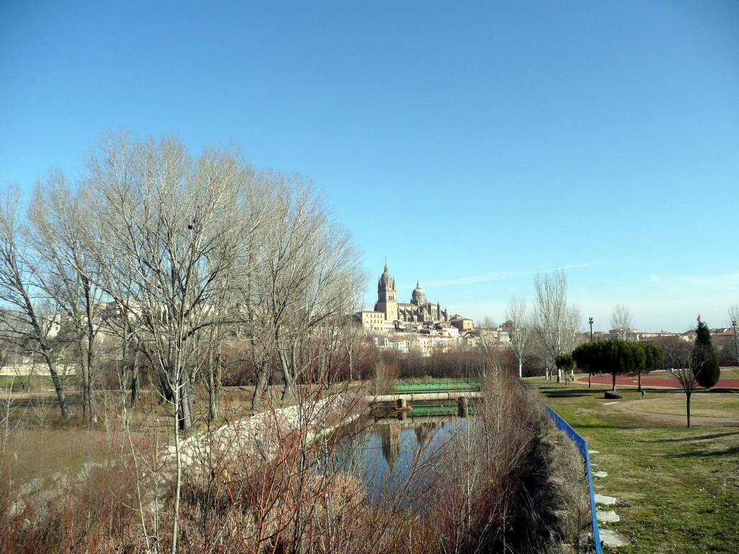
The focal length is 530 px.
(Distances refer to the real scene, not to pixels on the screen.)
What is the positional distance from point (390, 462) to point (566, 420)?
334 inches

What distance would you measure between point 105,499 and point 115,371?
14305mm

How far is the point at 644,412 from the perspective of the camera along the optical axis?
19594 millimetres

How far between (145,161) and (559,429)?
14.2 metres

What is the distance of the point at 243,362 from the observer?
2286 cm

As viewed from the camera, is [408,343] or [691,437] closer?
[691,437]

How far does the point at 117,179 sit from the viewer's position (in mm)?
15625

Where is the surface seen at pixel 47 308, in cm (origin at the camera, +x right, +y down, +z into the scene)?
(-1143, 111, 1883)

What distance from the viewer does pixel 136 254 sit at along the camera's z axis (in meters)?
14.7

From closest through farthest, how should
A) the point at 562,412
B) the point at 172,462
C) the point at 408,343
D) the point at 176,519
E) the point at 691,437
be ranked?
1. the point at 176,519
2. the point at 172,462
3. the point at 691,437
4. the point at 562,412
5. the point at 408,343

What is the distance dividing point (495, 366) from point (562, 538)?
18.5 ft

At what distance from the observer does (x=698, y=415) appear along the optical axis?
715 inches

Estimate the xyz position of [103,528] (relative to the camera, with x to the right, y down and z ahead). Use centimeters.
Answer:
(-318, 300, 634)

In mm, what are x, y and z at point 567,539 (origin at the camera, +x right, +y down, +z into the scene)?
(2928, 3877, 7844)

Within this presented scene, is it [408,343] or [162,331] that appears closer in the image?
[162,331]

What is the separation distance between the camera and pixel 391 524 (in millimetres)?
5574

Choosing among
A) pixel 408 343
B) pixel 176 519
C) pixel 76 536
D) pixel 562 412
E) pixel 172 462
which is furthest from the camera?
pixel 408 343

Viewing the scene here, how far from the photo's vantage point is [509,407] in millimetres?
13242

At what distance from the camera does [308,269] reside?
23.6m

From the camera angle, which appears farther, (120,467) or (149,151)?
(149,151)

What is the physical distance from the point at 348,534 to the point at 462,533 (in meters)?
2.49

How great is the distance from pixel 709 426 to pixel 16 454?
17.1m

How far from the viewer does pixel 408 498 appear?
672cm
